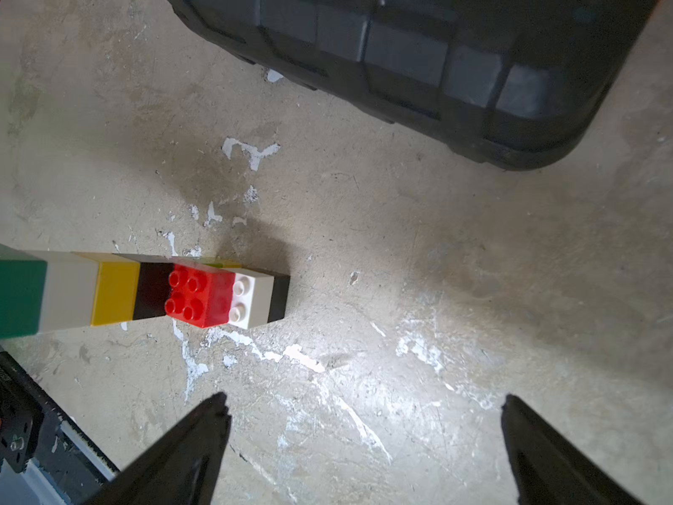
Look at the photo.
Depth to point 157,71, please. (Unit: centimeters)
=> 30.1 cm
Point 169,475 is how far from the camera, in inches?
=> 2.9 in
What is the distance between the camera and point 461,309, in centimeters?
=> 16.7 cm
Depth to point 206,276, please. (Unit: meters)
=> 0.176 m
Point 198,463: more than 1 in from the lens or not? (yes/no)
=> yes
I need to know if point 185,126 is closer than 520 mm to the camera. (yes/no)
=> yes
